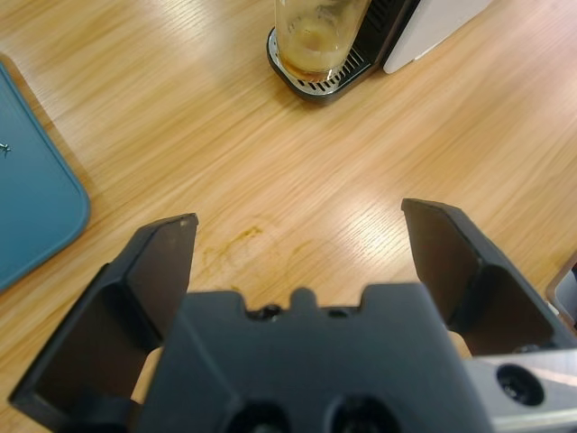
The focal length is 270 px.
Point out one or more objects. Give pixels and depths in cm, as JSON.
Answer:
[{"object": "coffee", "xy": [313, 41], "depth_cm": 20.0}]

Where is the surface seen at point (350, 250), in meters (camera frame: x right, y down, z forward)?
(0.053, 0.015, 0.253)

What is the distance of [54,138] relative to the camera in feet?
0.770

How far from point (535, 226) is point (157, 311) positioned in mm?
353

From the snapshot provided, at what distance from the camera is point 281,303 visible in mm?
240

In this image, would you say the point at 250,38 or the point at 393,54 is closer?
the point at 393,54

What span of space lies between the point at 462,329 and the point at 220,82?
277 mm

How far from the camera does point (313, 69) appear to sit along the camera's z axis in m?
0.228

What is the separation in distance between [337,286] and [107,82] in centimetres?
28.5

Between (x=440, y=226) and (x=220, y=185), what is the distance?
7.83 inches

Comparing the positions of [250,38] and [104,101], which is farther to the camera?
[250,38]

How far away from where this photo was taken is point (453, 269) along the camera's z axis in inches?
3.35

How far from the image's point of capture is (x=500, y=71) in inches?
11.66

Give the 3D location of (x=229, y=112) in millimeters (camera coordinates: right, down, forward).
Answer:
(-62, -116, 256)

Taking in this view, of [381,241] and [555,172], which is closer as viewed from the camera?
[381,241]

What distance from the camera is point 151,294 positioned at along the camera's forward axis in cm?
8.3

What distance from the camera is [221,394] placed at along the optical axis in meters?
0.042

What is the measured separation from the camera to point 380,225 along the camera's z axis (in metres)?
0.259
